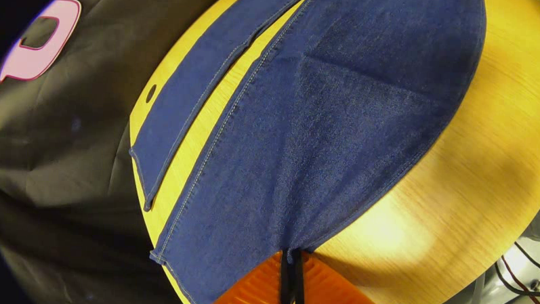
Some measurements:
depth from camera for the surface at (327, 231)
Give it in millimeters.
120 millimeters

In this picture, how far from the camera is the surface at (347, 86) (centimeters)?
13 centimeters

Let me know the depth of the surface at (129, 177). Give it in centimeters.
68 centimeters

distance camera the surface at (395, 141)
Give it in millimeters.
108 millimeters

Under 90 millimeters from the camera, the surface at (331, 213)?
no

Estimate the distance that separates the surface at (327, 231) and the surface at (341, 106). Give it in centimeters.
9 centimeters

